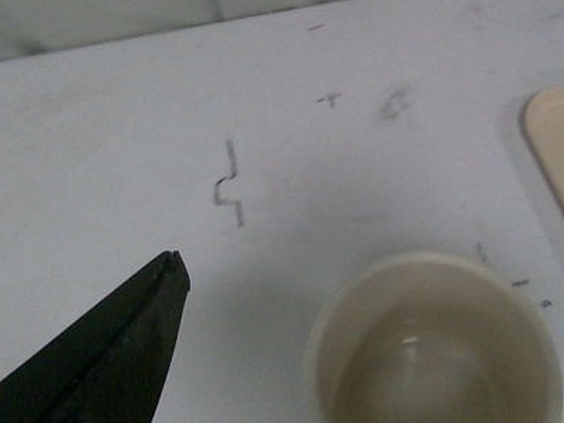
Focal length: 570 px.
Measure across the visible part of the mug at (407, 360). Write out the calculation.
Physical span: about 9.5 cm
Edges: (308, 360), (557, 360)
Span in the image = 557 - 308 = 249 px
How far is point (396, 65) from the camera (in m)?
0.433
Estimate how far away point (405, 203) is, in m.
0.354
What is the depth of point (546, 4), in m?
0.471
